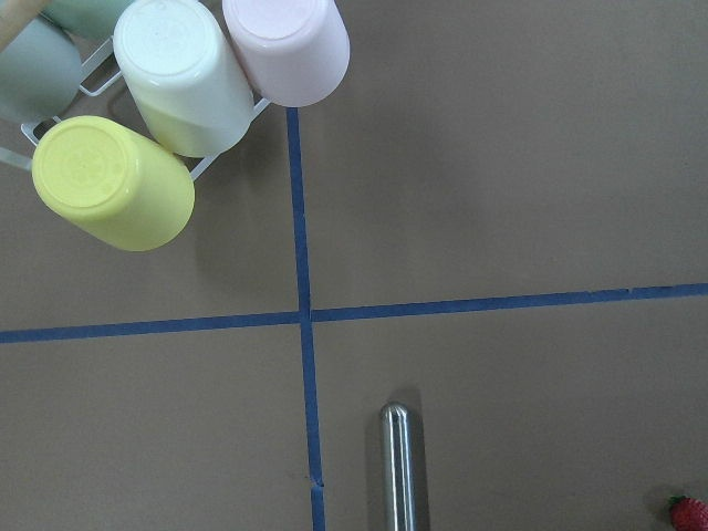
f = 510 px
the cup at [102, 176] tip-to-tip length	9.7 centimetres
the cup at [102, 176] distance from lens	26.9 centimetres
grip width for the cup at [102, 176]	6.0 centimetres
